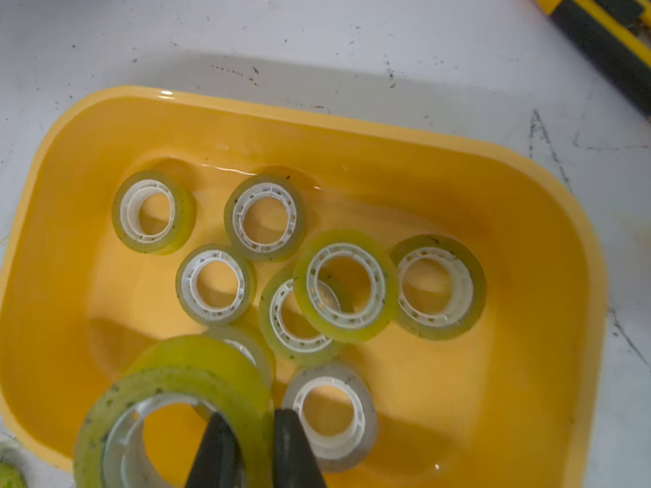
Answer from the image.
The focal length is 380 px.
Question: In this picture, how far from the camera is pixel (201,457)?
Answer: 3.0 inches

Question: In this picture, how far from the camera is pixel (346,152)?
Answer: 7.1 inches

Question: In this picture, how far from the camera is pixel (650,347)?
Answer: 8.6 inches

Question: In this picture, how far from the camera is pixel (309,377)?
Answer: 7.7 inches

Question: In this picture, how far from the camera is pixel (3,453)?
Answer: 8.4 inches

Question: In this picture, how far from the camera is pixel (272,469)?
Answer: 3.2 inches

